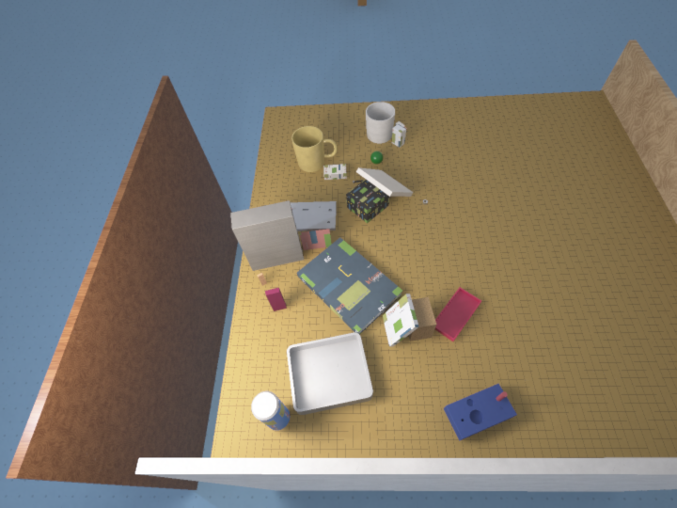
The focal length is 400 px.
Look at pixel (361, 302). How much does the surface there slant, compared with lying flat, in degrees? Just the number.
0
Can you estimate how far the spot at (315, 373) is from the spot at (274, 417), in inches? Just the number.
7
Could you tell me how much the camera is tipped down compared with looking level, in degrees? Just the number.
58
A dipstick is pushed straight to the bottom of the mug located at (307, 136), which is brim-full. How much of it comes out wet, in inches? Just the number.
4
